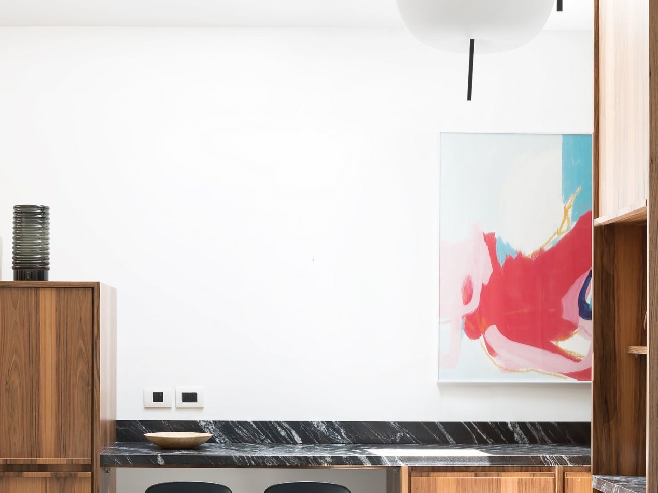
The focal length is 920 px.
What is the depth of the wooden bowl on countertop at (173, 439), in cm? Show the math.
Endpoints: (143, 436), (211, 436)
Real size ~ 30.3 cm
Apparent size = 211 - 143 = 68 px
Distance from the camera = focal length * real size / apparent size = 920 * 30.3 / 68 = 409.9 cm
